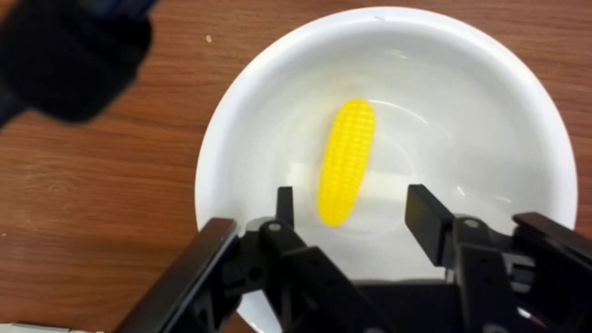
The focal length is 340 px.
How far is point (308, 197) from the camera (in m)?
0.268
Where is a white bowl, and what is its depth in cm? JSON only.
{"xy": [471, 139], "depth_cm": 22.8}
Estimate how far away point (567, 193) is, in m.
0.187
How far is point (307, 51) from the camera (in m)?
0.198
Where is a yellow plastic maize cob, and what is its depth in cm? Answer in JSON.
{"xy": [352, 131], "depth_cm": 24.4}
